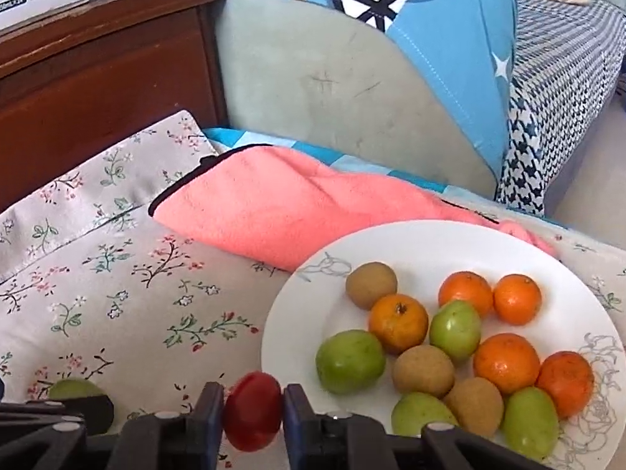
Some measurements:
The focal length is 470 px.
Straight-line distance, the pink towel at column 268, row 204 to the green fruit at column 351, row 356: 6.1 inches.
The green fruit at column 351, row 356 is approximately 1.3 inches in width.
